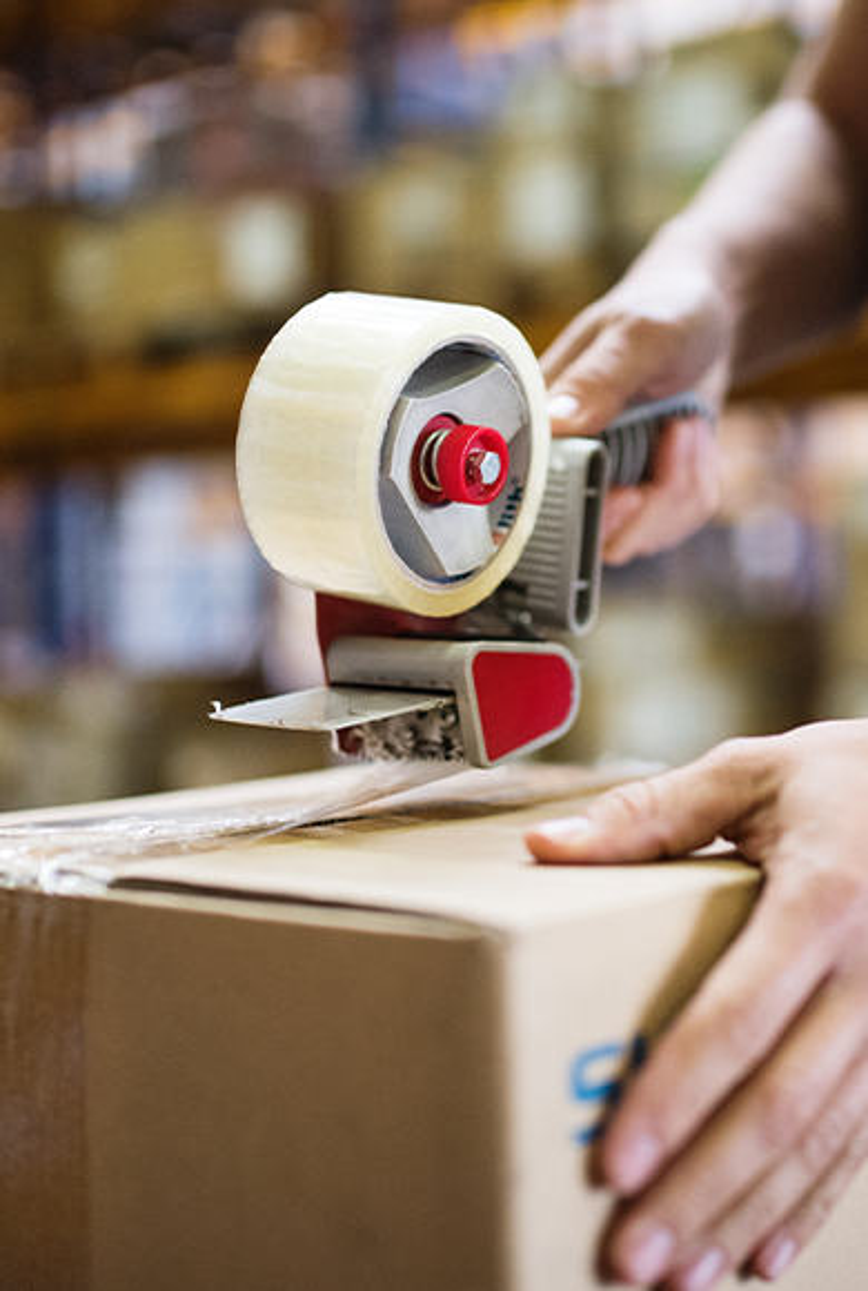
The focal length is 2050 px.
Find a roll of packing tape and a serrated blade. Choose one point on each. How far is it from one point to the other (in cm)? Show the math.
Roll of packing tape: pixel (383, 450), depth ≈ 61.1 cm
Serrated blade: pixel (330, 706), depth ≈ 64.9 cm
Gap in the image plane ≈ 7.9 cm
Depth gap = 64.9 - 61.1 = 3.8 cm
Total distance = sqrt(gap in the image plane^2 + depth gap^2) = sqrt(7.9^2 + 3.8^2) = 8.8 cm
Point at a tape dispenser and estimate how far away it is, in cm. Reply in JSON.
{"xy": [430, 524], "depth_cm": 63.1}
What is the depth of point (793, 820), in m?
0.549
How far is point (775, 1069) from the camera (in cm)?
51.7
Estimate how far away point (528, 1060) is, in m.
0.497
